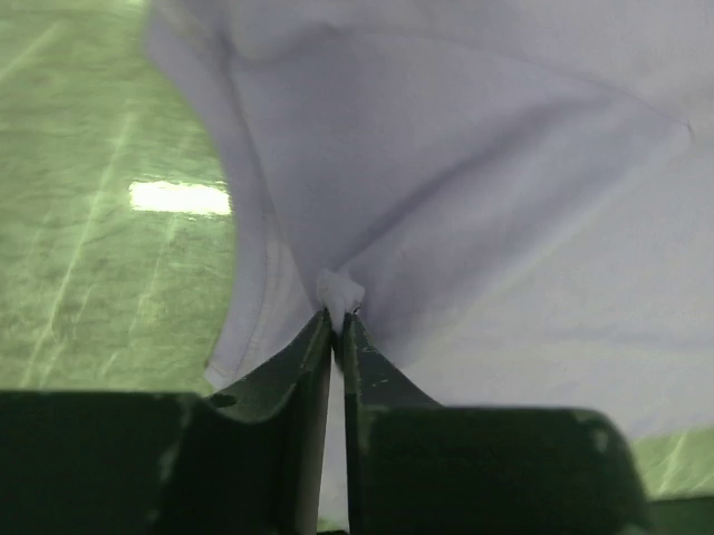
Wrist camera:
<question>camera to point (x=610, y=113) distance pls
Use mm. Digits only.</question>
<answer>233</answer>
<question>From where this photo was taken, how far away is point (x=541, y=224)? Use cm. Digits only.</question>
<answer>25.2</answer>
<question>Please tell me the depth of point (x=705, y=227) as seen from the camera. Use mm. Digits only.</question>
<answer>290</answer>
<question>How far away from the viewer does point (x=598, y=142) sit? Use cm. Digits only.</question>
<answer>23.8</answer>
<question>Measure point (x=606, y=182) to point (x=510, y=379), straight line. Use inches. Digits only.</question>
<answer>6.0</answer>
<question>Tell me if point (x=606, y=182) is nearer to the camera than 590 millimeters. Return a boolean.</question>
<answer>True</answer>
